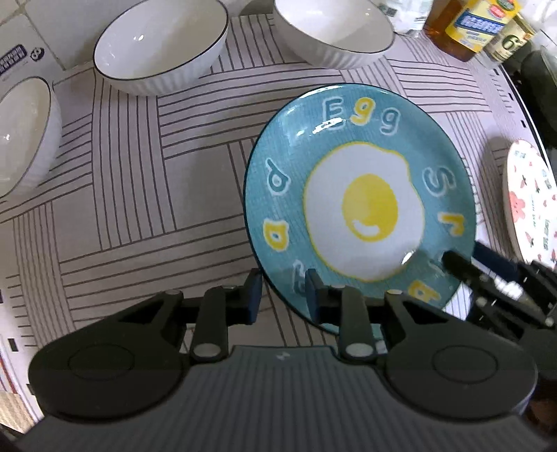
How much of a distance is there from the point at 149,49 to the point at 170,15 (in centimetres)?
3.8

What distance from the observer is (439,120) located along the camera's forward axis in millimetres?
236

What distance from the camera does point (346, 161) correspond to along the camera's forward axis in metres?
0.197

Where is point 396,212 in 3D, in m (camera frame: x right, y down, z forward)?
(0.093, -0.004, 0.198)

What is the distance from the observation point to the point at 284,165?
0.169 meters

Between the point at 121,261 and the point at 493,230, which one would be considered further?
the point at 493,230

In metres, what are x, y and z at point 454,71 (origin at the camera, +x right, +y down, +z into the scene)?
(0.249, -0.211, 0.266)

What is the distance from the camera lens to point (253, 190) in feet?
0.483

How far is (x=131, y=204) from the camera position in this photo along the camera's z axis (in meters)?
0.174

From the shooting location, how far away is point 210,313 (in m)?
0.077

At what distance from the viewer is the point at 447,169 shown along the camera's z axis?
0.193 meters

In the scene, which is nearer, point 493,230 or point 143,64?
point 143,64

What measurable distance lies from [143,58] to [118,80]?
72 millimetres

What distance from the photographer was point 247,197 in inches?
5.62

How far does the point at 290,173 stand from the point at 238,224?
52 mm

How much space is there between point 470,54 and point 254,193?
1.305 feet

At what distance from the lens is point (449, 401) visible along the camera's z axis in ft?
0.120

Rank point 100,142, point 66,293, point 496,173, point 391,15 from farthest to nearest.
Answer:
point 496,173 → point 391,15 → point 100,142 → point 66,293

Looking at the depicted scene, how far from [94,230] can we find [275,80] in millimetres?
201

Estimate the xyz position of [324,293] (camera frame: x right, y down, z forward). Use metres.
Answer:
(0.017, 0.031, 0.101)

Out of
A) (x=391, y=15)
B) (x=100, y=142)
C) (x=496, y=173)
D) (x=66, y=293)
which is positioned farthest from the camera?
(x=496, y=173)

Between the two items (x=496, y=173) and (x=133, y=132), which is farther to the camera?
(x=496, y=173)

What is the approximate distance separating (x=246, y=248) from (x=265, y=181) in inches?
2.12
